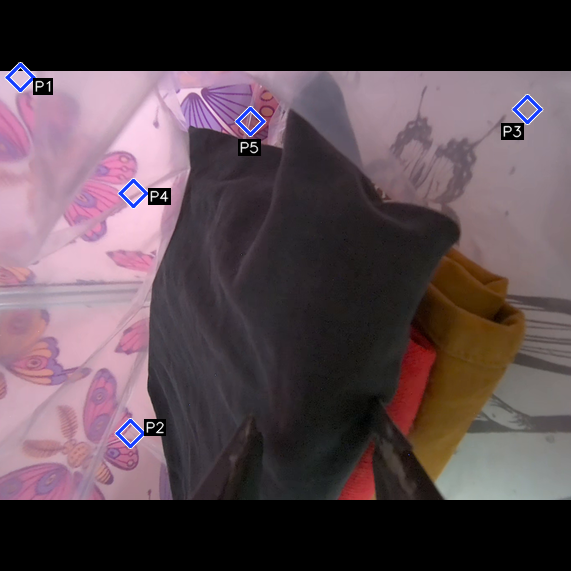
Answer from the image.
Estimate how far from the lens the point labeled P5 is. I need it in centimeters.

29.1

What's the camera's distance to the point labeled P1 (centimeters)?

25.5

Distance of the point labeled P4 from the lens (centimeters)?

39.9

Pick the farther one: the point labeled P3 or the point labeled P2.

point labeled P2

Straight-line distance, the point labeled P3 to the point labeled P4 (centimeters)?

42.7

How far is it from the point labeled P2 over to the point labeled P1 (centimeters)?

51.9

